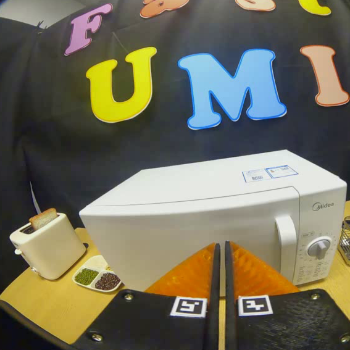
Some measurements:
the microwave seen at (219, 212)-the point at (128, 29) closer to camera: The microwave seen at (219, 212).
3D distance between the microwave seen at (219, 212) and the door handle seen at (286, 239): 9.1cm.
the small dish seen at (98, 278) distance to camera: 43.3cm.
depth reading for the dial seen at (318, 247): 21.4cm.
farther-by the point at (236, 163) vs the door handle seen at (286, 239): 19.7cm.
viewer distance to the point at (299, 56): 50.3cm.
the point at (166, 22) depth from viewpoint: 58.8cm.
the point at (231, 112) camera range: 61.2cm.
